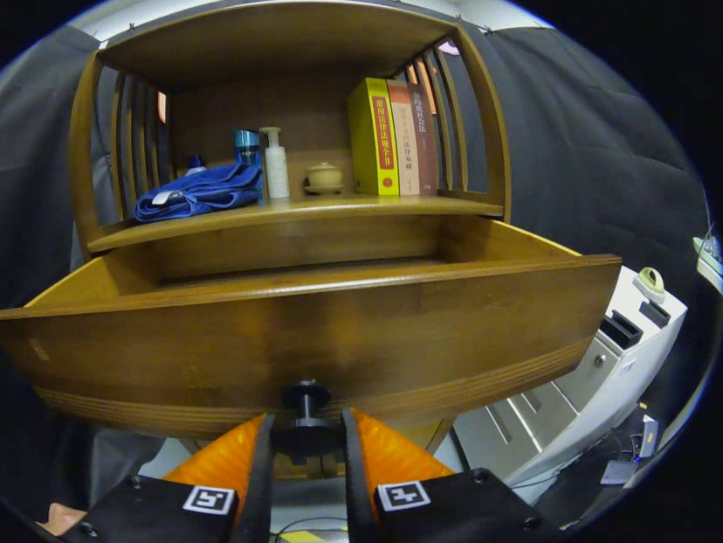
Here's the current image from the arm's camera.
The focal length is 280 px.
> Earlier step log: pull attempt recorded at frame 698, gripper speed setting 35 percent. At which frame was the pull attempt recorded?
Frame 698
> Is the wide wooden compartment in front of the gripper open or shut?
Open
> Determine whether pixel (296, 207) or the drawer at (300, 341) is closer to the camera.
drawer at (300, 341)
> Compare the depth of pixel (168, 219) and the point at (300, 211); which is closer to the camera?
point at (300, 211)
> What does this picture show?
A gripper with orange fingers is in front of a wooden cabinet's drawer, below a shelf holding books, bottles, a small lidded pot and a blue cloth.
